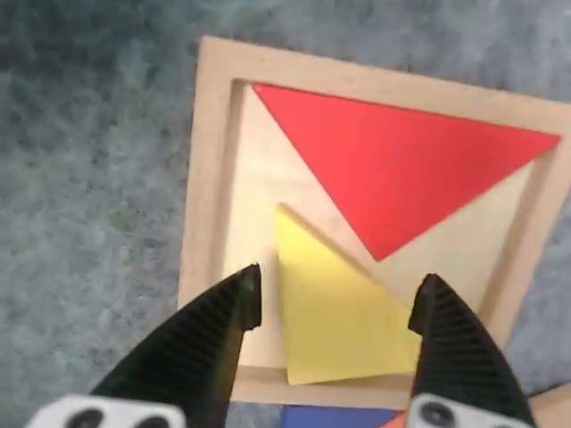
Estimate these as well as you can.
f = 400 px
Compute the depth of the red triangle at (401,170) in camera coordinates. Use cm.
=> 13.0 cm or so.
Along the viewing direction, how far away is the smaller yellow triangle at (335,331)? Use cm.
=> 14.6 cm, roughly.
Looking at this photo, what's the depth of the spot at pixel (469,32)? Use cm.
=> About 12.2 cm.
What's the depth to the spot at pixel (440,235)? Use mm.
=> 142 mm or so.
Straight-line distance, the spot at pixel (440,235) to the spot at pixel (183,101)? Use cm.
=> It comes to 9.7 cm.
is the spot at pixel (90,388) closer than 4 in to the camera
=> no
